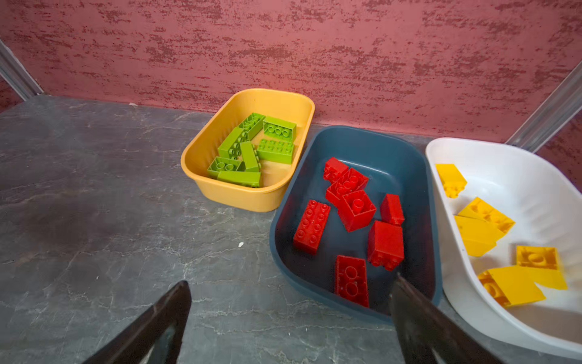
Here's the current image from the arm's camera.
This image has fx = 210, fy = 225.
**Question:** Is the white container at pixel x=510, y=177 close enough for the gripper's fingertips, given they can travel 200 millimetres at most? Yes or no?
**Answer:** no

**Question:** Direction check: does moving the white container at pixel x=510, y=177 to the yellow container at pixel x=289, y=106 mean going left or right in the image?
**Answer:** left

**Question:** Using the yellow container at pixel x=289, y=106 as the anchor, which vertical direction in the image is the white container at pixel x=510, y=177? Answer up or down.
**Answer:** down

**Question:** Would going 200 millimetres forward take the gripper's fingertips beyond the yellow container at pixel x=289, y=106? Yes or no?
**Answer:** no

